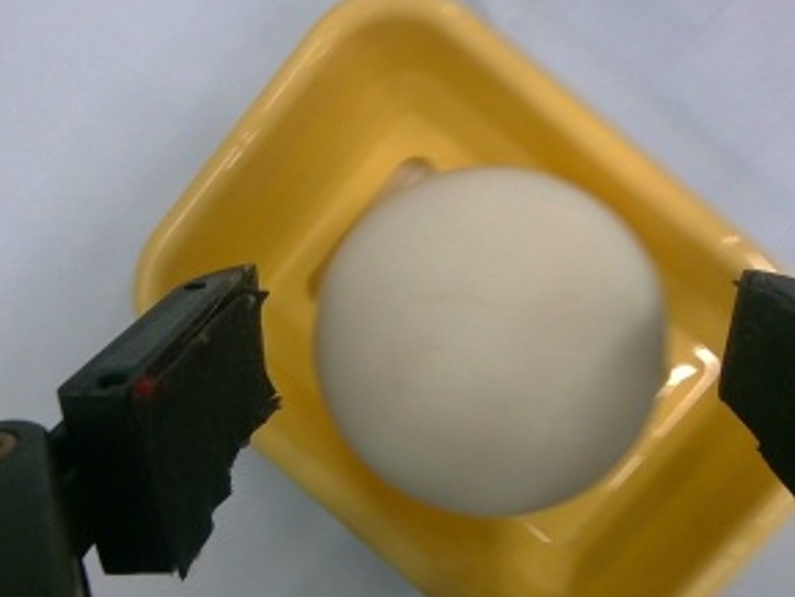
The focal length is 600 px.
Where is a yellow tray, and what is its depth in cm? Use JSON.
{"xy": [403, 83], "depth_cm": 13.1}
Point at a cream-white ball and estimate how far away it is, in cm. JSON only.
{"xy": [491, 331], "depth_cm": 8.8}
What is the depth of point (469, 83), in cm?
12.0
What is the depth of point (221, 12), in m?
0.154
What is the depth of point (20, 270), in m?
0.162
